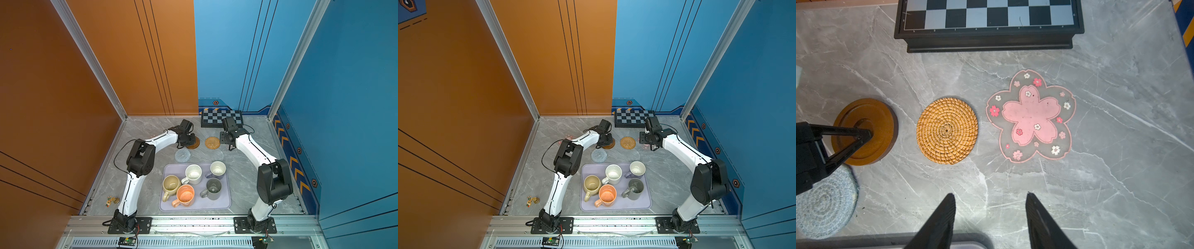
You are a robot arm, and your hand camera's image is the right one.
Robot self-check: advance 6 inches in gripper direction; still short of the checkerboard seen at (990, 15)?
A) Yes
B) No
A
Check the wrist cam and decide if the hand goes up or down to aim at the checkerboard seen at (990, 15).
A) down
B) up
B
